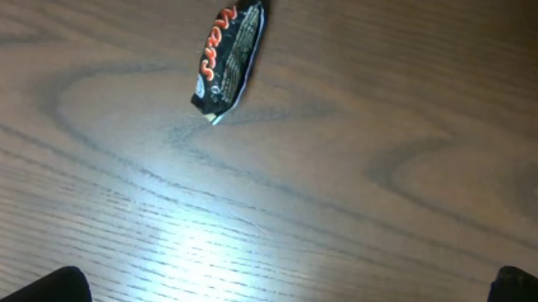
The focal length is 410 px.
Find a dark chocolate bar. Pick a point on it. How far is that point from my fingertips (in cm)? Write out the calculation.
Where the fingertips would meet: at (285, 300), depth ≈ 9.5 cm
Dark chocolate bar: at (232, 42), depth ≈ 24.8 cm
Forward = object depth - fingertip depth = 24.8 - 9.5 = 15.3 cm
Right of the fingertips ≈ -3.2 cm
Down from the fingertips ≈ -9.9 cm
Distance = sqrt(forward^2 + right^2 + down^2) = sqrt(15.3^2 + (-3.2)^2 + (-9.9)^2) = 18.5 cm
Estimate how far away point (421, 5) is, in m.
0.266
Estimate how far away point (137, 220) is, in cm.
29.1
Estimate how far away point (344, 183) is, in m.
0.282
